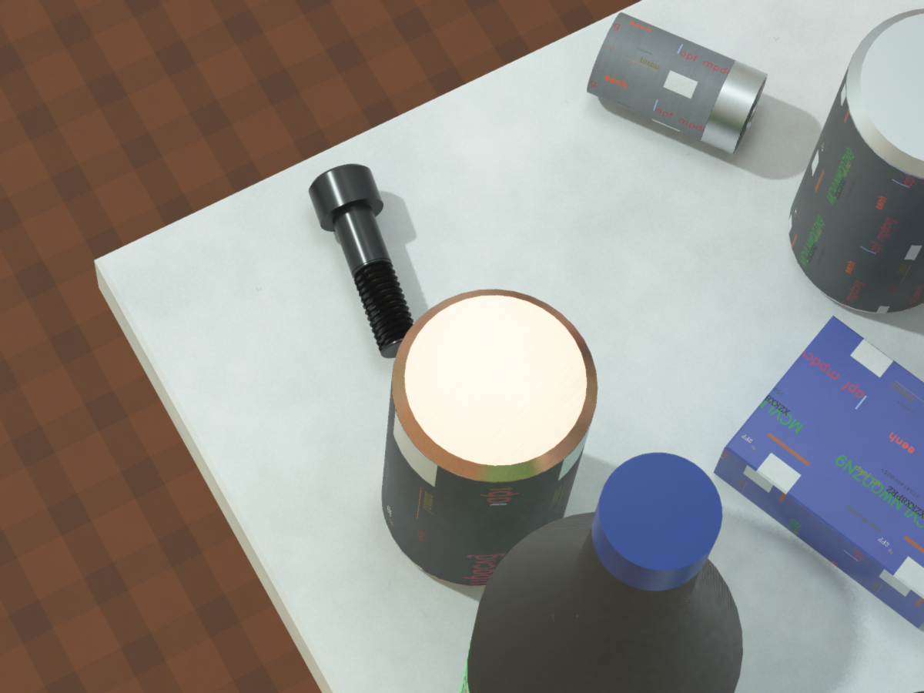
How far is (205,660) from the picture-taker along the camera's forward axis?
1746mm

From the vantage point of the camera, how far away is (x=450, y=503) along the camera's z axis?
85.9 centimetres

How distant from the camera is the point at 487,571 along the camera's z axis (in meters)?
0.920

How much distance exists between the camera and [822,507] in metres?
0.928

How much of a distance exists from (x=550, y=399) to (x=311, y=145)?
1.075 meters

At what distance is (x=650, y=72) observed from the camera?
98.7 cm

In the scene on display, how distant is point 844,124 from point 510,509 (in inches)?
6.92

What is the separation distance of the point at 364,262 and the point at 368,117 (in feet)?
3.114

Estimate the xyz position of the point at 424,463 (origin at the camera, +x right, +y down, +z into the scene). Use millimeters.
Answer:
(-12, 37, 839)

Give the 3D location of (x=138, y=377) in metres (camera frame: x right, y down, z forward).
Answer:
(-0.223, 0.021, 1.818)

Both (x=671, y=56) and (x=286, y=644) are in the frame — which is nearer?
(x=671, y=56)

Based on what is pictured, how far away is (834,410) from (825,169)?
0.285 feet

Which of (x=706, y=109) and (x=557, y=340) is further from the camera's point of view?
(x=706, y=109)

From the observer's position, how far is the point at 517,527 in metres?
0.879

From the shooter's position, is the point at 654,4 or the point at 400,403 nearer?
the point at 400,403

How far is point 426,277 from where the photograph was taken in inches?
38.74

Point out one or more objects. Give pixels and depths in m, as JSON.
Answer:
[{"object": "bolt", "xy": [363, 249], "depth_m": 0.965}, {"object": "battery", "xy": [677, 82], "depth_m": 0.985}]

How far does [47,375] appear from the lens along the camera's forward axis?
181.5cm
